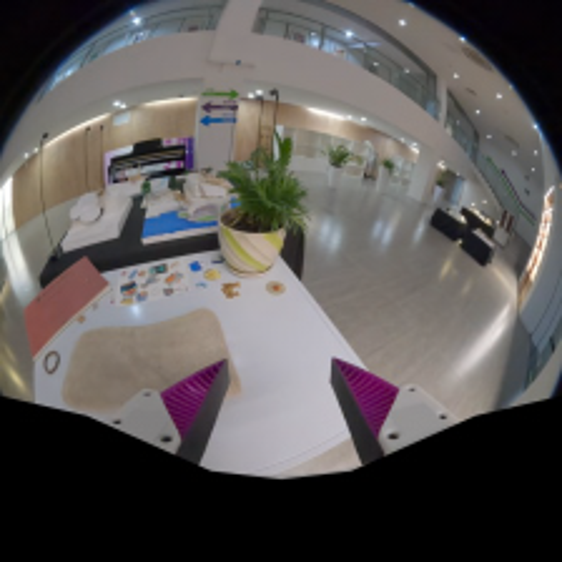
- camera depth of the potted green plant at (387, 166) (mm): 5291
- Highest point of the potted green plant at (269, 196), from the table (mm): 307
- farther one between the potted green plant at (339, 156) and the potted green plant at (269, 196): potted green plant at (339, 156)
